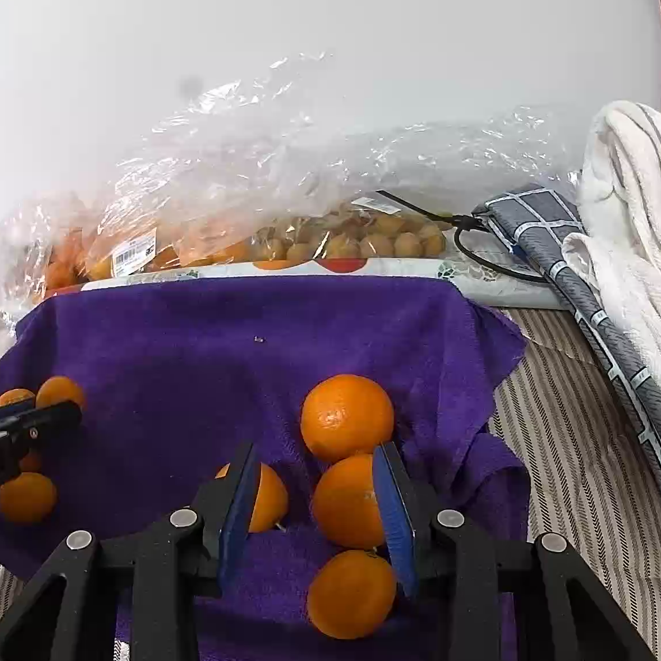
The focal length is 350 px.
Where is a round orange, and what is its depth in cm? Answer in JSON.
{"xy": [348, 414], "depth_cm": 14.2}
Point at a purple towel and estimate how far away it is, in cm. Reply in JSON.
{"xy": [188, 370], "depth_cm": 21.6}
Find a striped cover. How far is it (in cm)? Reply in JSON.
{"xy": [559, 417], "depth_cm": 17.0}
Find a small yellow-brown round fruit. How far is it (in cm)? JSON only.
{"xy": [272, 502], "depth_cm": 13.7}
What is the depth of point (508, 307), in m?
0.235
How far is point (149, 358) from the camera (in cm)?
22.5
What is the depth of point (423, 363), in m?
0.186
